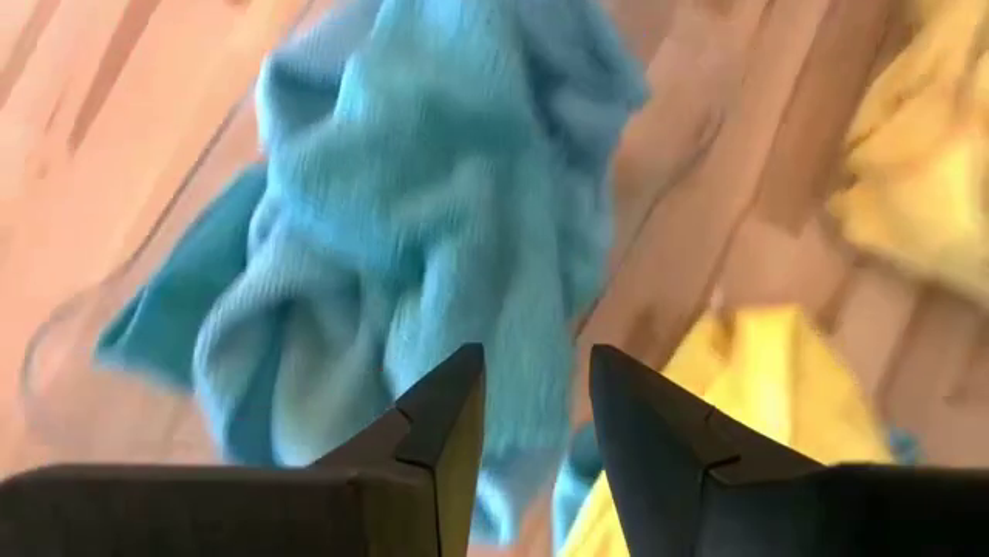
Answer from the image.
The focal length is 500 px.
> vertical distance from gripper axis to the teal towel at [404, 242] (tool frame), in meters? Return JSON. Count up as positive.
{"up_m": 0.009}
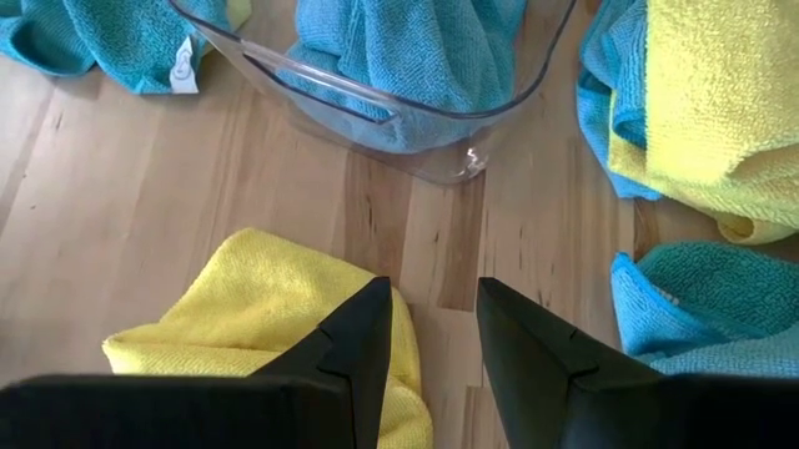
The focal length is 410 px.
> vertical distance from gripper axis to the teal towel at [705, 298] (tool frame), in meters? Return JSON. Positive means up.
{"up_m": -0.051}
